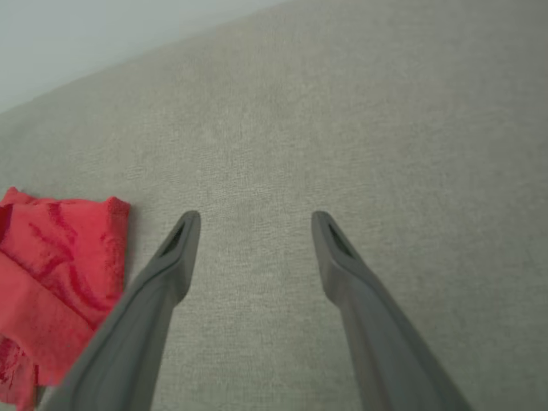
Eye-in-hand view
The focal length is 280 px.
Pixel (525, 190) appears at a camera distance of 0.186 meters.
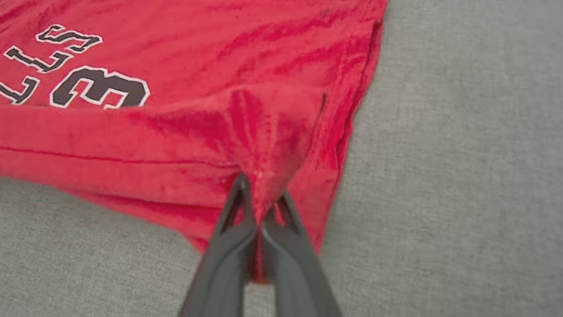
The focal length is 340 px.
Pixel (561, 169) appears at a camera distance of 0.186 meters.
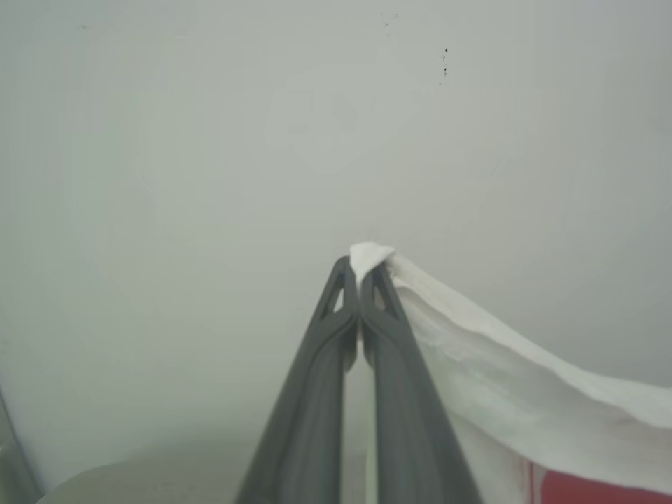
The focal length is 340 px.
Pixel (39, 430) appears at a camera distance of 0.659 meters.
